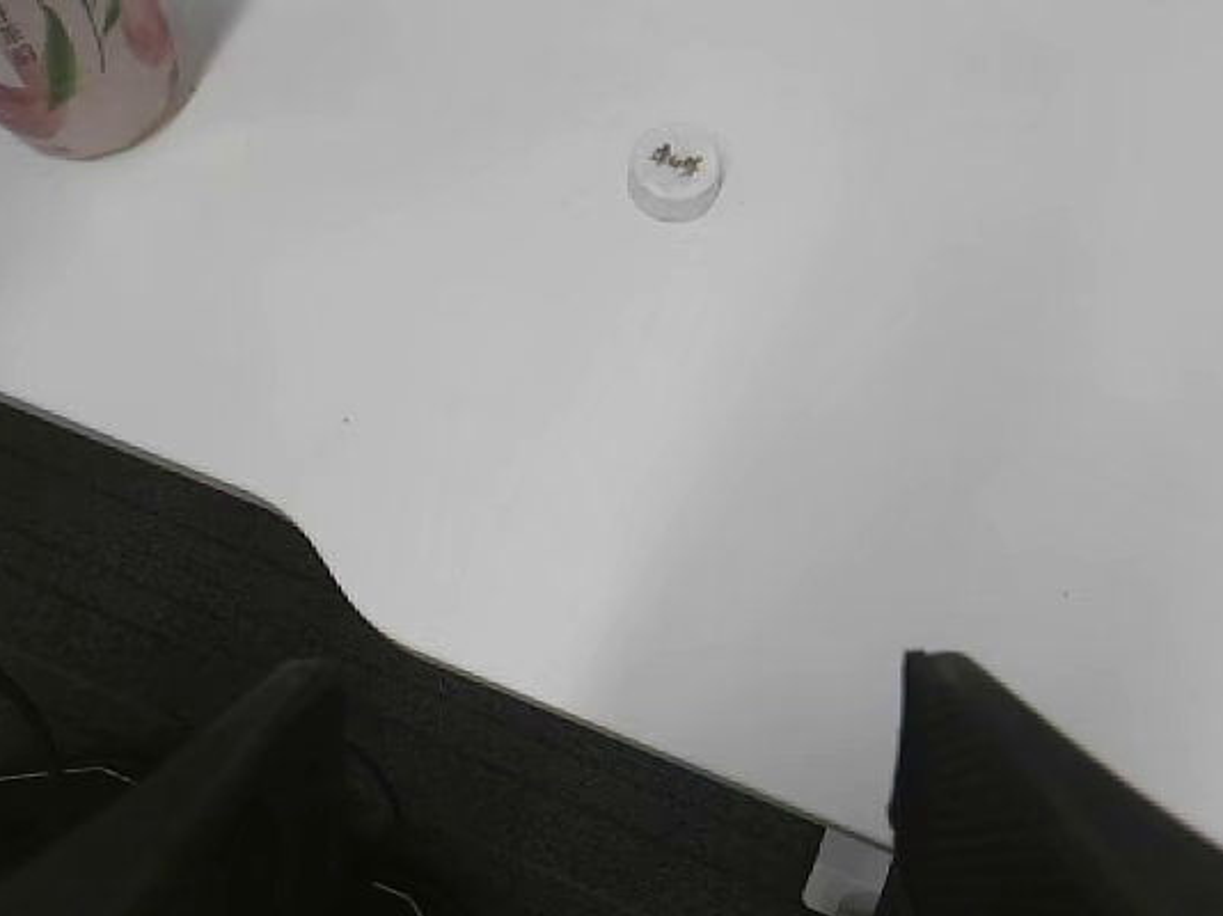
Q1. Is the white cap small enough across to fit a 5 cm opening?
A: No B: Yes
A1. B

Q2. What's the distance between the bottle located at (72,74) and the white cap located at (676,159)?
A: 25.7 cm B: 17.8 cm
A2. B

